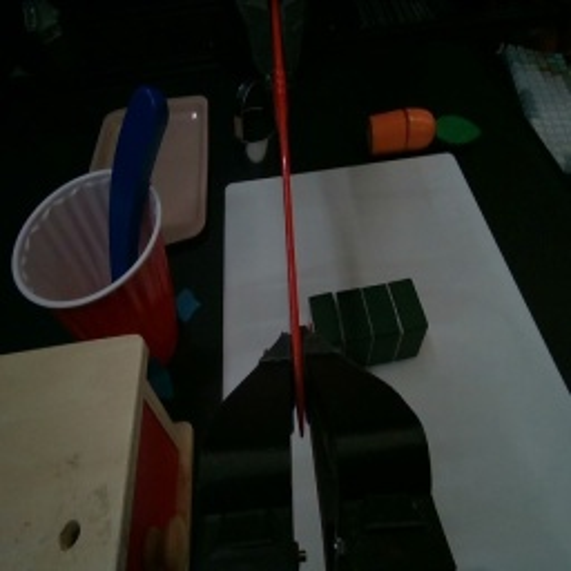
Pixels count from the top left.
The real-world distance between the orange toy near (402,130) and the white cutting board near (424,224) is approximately 9.5 cm.
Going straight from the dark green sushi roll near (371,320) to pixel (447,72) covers 38.4 cm.
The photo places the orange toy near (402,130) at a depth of 38.8 cm.
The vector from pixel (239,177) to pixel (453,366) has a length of 27.3 cm.
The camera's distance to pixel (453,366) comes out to 27.6 cm.
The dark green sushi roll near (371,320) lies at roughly 25.3 cm from the camera.
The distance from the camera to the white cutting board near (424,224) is 34.7 cm.
